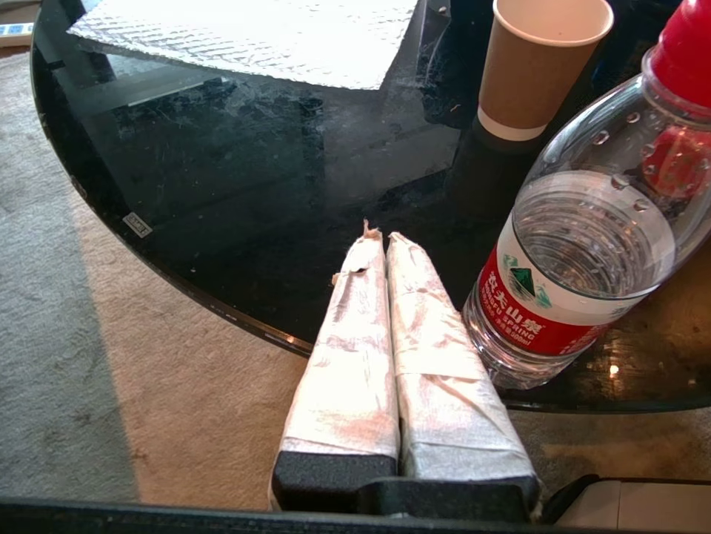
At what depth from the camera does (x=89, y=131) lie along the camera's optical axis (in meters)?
0.391

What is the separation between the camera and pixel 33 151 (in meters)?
0.969

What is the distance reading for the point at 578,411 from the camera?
0.289m

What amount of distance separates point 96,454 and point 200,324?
0.238 m

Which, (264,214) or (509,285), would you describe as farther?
(264,214)

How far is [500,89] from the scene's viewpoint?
36.5 centimetres

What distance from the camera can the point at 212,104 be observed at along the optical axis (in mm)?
409

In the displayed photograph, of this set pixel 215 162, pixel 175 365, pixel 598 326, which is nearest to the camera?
pixel 598 326

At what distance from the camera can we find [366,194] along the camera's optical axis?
0.362 metres

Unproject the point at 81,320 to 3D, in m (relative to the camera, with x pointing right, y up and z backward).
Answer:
(-0.459, -0.089, -0.779)

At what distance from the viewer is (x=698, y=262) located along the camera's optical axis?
13.50 inches

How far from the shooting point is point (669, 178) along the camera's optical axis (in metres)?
0.149

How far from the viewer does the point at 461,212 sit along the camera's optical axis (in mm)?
358

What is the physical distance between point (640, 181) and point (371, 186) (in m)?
0.231

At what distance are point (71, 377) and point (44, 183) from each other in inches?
16.85

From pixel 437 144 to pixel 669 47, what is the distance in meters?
0.268

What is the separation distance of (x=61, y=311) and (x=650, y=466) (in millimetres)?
949

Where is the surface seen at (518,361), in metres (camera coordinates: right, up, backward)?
(0.083, -0.049, -0.247)

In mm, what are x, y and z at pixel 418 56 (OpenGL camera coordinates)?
(58, 195, -450)

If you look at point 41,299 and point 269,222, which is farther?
point 41,299

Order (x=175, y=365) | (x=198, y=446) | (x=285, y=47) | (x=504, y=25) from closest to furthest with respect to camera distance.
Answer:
1. (x=504, y=25)
2. (x=285, y=47)
3. (x=198, y=446)
4. (x=175, y=365)

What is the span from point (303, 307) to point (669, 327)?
0.783ft

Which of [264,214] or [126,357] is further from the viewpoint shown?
[126,357]
